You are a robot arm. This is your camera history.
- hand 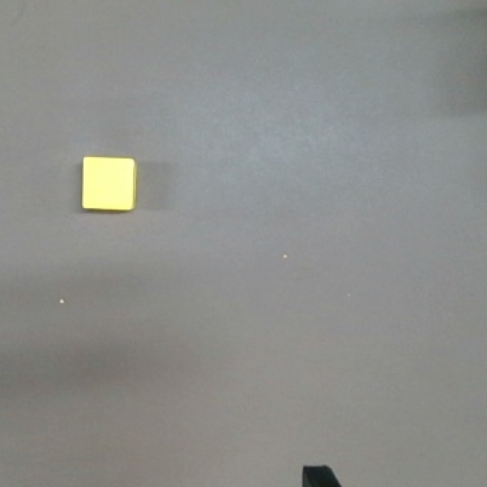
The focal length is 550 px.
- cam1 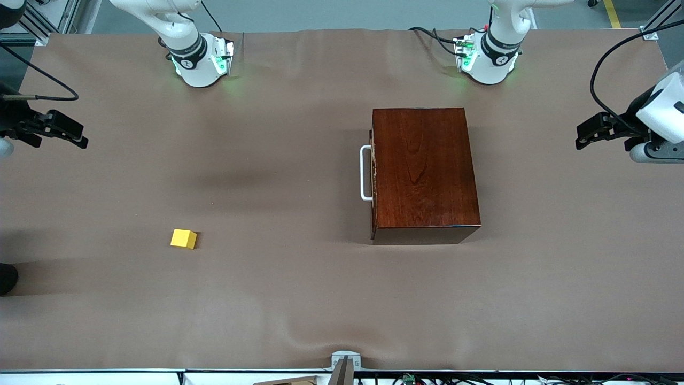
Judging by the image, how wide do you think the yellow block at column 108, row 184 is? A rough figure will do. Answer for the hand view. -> About 5 cm.
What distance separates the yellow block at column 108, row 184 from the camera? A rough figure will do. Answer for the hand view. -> About 53 cm.
